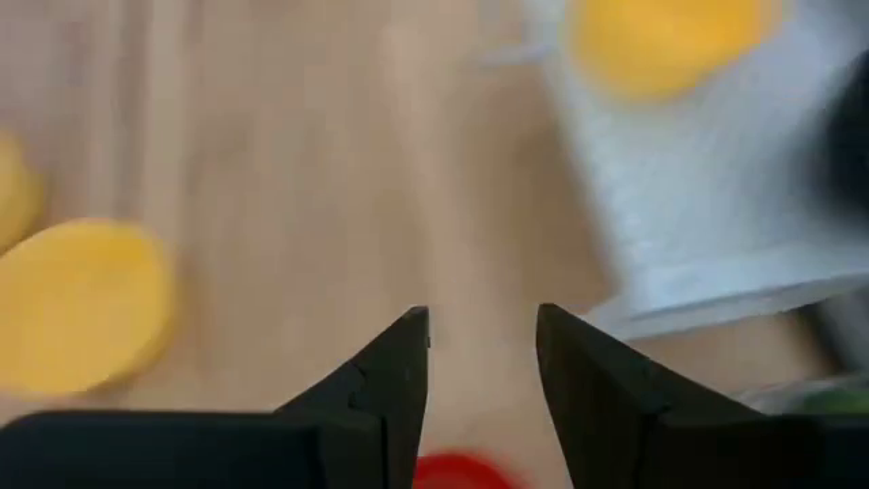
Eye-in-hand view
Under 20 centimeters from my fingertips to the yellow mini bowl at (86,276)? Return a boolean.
false

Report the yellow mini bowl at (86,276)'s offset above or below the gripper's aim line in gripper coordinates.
down by 8.0 centimeters

